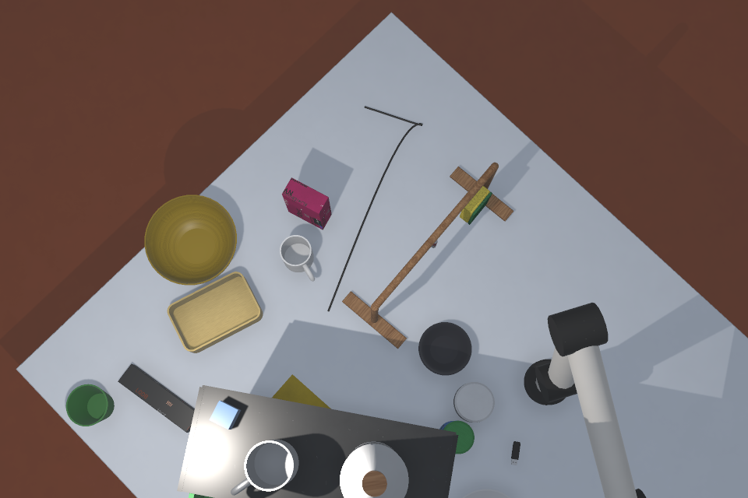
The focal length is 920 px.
Work out how far the box located at (x=158, y=397) is from the camera's viewpoint.
A. 4 feet
B. 1 foot
C. 6 feet
D. 2 feet
C

Estimate how far from the lens the mug located at (x=269, y=466) is. [feet] Round it.
5 feet.

What is the depth value of point (x=636, y=459)?
A. 6 feet
B. 4 feet
A

What distance separates the cube located at (x=224, y=415) from the camera?
A. 7 feet
B. 5 feet
C. 3 feet
D. 2 feet
B

Depth to point (x=99, y=403), please.
A. 5 feet
B. 6 feet
B

